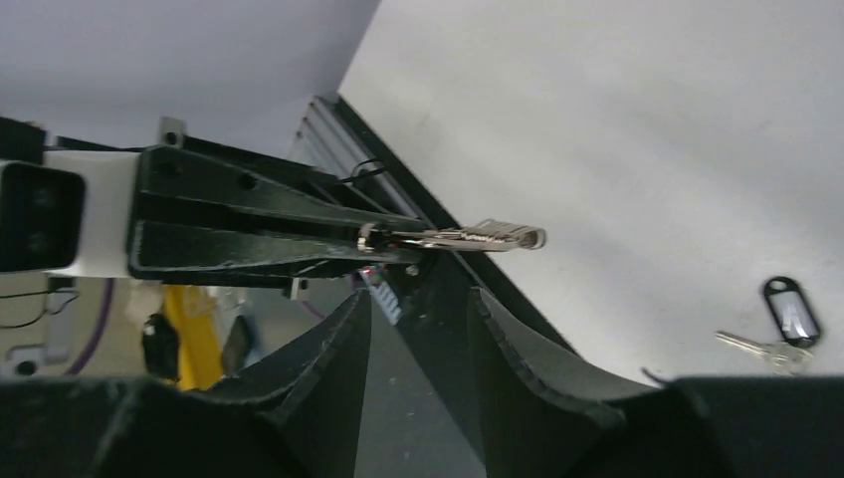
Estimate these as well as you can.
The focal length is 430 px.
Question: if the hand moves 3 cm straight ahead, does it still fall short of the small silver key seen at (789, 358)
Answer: yes

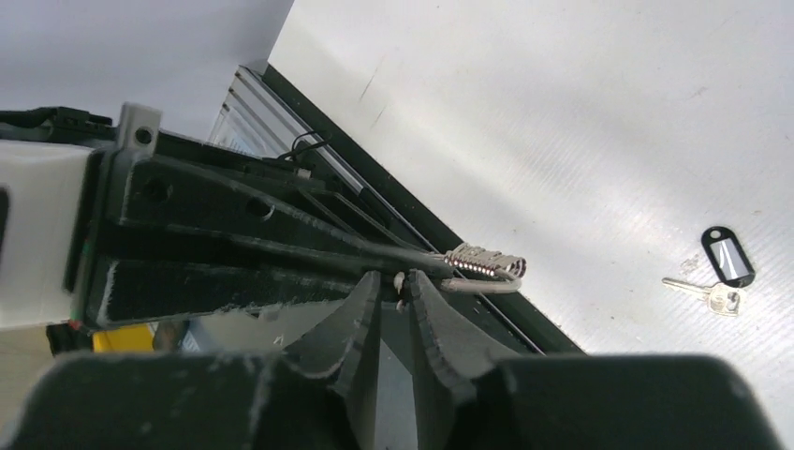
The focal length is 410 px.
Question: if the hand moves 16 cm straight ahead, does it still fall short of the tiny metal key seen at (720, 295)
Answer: no

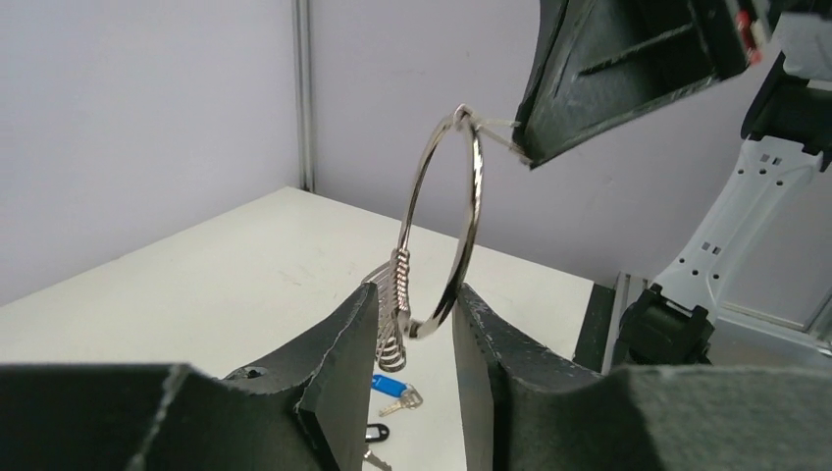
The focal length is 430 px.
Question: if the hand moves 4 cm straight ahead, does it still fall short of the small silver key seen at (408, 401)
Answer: yes

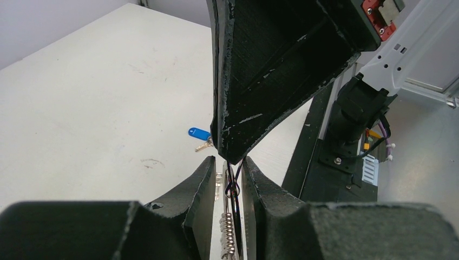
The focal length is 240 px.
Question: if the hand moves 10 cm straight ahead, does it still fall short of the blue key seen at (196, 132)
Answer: yes

